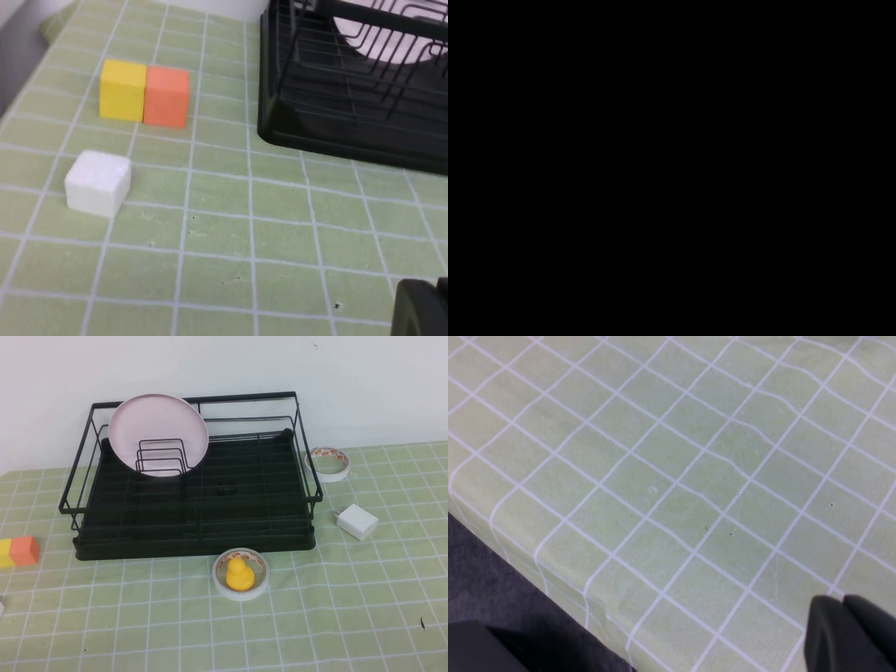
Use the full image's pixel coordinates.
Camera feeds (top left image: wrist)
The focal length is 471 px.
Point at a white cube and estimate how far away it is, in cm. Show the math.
Pixel: (98, 183)
Edges: (66, 175), (128, 190)
Apparent size = sqrt((128 - 66)**2 + (190 - 175)**2) = 64 px
True size ~ 4.4 cm
Distance = focal length * true size / apparent size = 471 * 4.4 / 64 = 32.4 cm
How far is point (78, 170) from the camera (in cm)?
31.9
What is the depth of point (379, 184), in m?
0.419
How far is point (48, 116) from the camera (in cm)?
39.9
